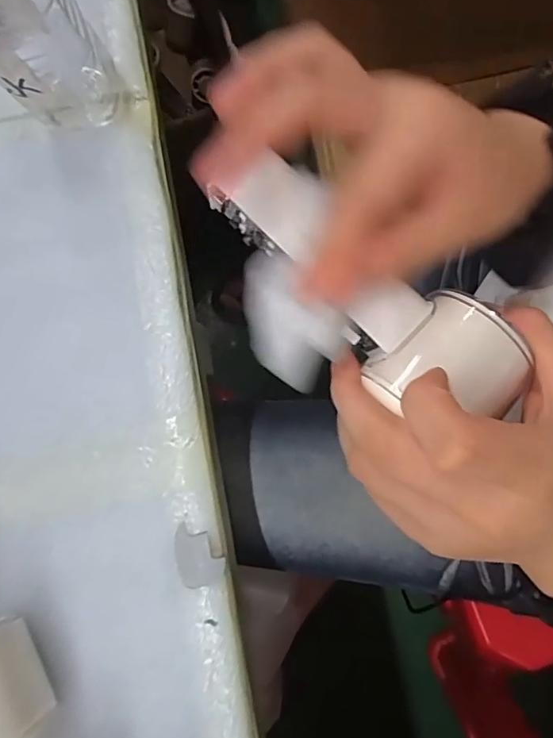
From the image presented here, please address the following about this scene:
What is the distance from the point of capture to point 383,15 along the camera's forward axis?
0.69 meters

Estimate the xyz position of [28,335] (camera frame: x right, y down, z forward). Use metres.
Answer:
(-0.148, -0.028, 0.332)

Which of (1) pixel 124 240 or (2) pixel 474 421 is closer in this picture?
(2) pixel 474 421

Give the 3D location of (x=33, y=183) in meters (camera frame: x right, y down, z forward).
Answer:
(-0.155, -0.128, 0.339)

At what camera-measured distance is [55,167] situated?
336mm

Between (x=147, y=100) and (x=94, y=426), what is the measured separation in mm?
222

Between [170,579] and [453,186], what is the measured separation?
0.846 feet

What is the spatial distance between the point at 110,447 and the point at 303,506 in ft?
0.45

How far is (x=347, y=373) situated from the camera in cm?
18.6

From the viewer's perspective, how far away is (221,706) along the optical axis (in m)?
0.30

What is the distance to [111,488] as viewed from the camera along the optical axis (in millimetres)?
316

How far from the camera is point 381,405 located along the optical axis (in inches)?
7.05

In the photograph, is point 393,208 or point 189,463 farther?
point 189,463

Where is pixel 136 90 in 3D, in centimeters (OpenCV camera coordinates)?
(-9.4, -19.8, 33.6)

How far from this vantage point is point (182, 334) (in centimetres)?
32.3

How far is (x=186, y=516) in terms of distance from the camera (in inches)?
12.27

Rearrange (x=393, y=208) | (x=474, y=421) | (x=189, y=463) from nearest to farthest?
(x=474, y=421) → (x=393, y=208) → (x=189, y=463)

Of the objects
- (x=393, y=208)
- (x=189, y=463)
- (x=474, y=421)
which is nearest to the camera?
(x=474, y=421)

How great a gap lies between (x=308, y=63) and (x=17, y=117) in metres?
0.26

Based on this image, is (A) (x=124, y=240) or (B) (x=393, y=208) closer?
(B) (x=393, y=208)

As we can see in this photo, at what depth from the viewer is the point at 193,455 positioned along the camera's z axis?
1.035 feet

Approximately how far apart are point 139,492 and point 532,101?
29.1cm

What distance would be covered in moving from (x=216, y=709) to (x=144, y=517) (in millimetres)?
106
